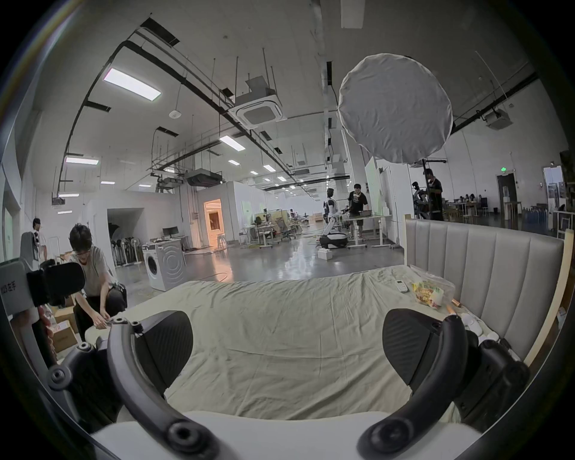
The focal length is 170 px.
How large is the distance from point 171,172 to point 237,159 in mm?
3256

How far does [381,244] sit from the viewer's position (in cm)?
348.0

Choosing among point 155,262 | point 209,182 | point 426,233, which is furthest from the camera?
point 209,182

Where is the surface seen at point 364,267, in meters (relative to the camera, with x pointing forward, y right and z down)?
(2.505, 1.232, 0.596)

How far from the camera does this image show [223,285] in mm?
1267

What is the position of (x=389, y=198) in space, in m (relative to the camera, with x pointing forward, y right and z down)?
(3.377, 2.320, -0.728)

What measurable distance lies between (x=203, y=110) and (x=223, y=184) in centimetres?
350.4

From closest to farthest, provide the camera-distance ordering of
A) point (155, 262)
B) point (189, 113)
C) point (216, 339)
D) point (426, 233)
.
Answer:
point (216, 339), point (426, 233), point (155, 262), point (189, 113)

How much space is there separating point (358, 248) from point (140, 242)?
787.3 centimetres

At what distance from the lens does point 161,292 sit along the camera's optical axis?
7.216 ft

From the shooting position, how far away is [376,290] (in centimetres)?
84.1

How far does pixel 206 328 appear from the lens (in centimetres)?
67.3

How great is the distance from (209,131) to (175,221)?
4.30 meters

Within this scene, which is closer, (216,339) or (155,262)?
(216,339)

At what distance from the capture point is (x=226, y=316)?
2.592ft

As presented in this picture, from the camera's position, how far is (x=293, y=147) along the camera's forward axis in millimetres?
7652

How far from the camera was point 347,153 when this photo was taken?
5621 mm

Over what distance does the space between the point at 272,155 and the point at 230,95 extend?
3.47m

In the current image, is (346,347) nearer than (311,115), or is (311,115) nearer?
(346,347)

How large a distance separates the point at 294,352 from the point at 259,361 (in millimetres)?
126

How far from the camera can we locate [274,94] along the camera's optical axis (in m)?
2.55

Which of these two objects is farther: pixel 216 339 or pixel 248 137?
pixel 248 137

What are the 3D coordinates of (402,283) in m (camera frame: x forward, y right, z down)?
(0.814, 0.670, 0.309)
